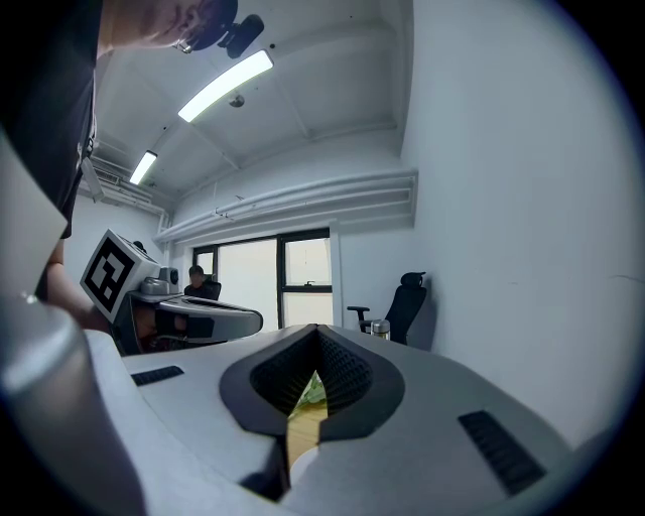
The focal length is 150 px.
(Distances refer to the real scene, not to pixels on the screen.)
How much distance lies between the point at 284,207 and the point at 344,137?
1374 millimetres

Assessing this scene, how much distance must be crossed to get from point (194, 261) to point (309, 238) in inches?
122.94

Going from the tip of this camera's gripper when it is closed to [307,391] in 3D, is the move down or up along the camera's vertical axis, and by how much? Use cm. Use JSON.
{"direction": "down", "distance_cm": 32.7}

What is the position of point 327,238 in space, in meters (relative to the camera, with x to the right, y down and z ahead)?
(0.120, -0.238, 2.258)

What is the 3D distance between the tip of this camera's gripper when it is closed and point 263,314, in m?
2.744

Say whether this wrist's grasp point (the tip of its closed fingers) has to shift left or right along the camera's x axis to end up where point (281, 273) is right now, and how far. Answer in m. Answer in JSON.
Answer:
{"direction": "left", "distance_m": 0.592}

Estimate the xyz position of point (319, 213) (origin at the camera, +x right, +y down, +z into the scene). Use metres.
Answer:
(0.014, -0.556, 2.019)

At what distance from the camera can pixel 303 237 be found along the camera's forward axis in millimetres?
2340

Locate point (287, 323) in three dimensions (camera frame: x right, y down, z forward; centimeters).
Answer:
(-51.2, 112.8, 235.6)

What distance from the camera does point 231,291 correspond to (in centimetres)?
275.9

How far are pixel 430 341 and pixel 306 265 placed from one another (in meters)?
1.850

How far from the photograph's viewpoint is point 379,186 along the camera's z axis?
152.4 cm

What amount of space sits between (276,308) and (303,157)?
7.962ft

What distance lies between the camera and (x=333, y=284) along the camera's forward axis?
1857mm

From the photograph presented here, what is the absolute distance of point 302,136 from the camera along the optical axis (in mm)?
2104

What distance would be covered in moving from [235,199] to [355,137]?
216.1cm

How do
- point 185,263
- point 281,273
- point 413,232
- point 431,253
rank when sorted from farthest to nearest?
point 185,263, point 281,273, point 413,232, point 431,253

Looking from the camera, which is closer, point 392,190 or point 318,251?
point 392,190

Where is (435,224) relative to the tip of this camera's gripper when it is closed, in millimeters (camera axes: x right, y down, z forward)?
(964, -299, 956)

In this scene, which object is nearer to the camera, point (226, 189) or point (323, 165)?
point (323, 165)

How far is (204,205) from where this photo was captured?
266.2cm

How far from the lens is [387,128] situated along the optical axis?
1.751 meters

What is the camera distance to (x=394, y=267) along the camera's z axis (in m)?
1.664

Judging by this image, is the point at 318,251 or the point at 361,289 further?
the point at 318,251

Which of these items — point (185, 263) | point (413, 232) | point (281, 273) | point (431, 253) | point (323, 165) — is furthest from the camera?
point (185, 263)

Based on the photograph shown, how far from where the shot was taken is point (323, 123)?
1.883 meters

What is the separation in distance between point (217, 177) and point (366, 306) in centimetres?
355.8
